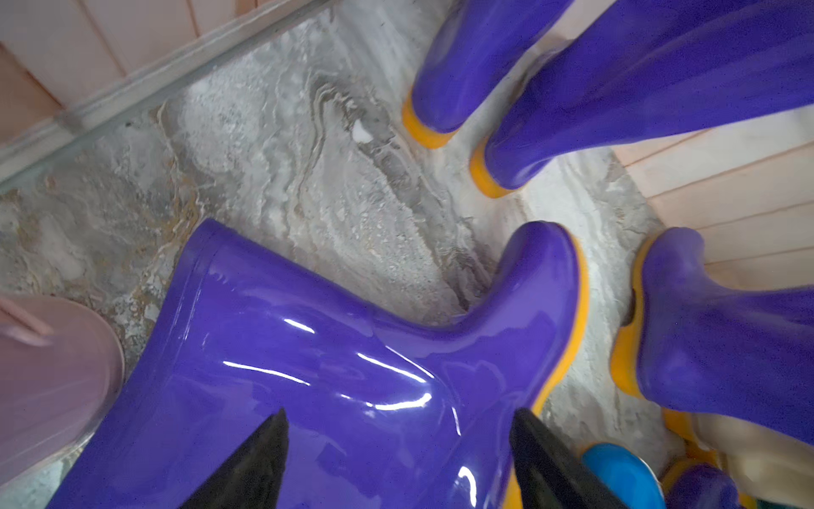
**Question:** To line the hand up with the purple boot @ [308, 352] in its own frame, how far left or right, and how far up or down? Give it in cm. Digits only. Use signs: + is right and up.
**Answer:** (-5.9, -4.4)

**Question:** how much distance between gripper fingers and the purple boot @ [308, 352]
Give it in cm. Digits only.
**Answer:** 10.6

